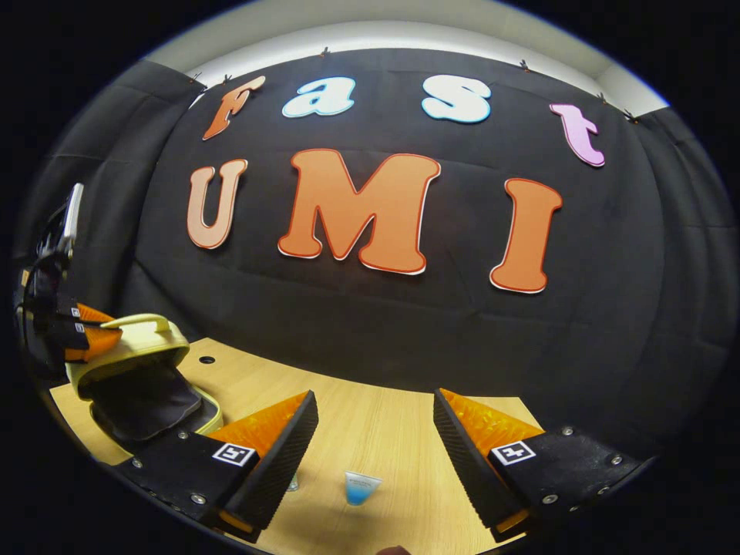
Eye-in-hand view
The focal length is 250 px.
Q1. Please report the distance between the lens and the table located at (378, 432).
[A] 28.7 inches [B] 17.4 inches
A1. B

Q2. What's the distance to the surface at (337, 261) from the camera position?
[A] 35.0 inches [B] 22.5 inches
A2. B

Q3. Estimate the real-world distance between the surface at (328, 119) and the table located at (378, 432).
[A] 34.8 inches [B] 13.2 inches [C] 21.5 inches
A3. A

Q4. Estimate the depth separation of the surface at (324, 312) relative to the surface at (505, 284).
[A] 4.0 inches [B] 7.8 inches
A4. A

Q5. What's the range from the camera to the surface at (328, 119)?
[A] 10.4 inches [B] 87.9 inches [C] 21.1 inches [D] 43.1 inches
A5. C

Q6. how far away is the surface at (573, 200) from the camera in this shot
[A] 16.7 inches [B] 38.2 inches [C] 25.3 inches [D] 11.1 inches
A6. A

